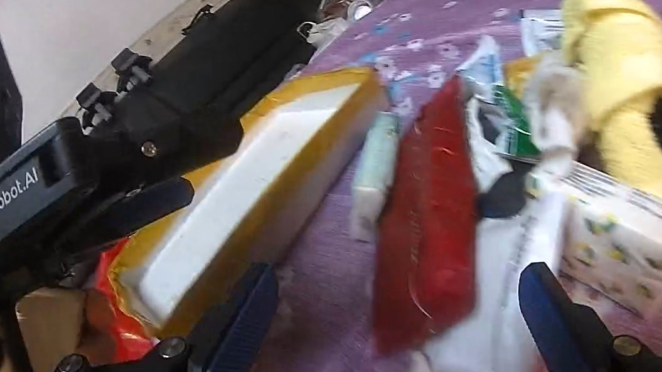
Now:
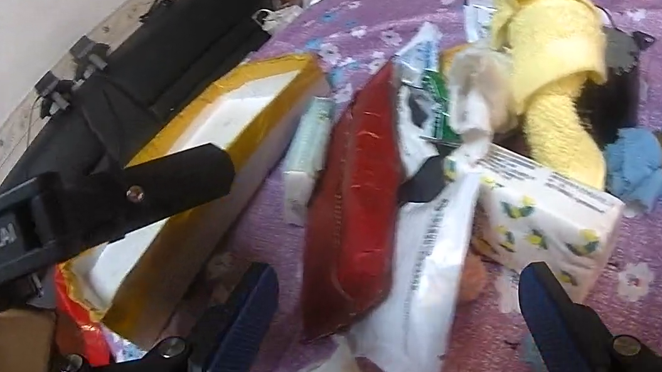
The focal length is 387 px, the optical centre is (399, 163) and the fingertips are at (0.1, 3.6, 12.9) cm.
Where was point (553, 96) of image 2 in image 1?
[628, 113]
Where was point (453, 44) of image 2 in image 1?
[513, 58]
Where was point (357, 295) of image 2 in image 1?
[438, 312]
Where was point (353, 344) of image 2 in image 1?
[433, 361]
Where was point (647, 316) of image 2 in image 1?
out of view
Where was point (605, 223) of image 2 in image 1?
out of view
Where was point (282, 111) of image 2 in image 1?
[342, 126]
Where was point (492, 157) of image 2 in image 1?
[574, 174]
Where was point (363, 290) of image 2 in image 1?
[444, 307]
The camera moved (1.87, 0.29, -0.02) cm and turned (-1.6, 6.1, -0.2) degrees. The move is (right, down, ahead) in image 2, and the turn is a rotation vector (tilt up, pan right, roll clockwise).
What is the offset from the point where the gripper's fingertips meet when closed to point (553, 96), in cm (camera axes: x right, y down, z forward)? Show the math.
In image 1: (628, 113)
Lens distortion: too large to triangulate
Estimated depth ≈ 15.9 cm
Right of the camera ≈ 6.8 cm
Down from the camera ≈ -2.9 cm
From the fingertips = (right, down, depth) - fingertips = (6.8, -2.9, 15.9) - (0.1, 3.6, 12.9) = (6.7, -6.5, 3.0) cm
Is that point where the fingertips would close? no
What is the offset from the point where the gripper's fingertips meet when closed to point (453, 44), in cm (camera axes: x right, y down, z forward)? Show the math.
In image 1: (513, 58)
Lens distortion: too large to triangulate
Estimated depth ≈ 33.6 cm
Right of the camera ≈ 4.9 cm
Down from the camera ≈ -10.7 cm
From the fingertips = (right, down, depth) - fingertips = (4.9, -10.7, 33.6) - (0.1, 3.6, 12.9) = (4.8, -14.3, 20.7) cm
Is that point where the fingertips would close? no
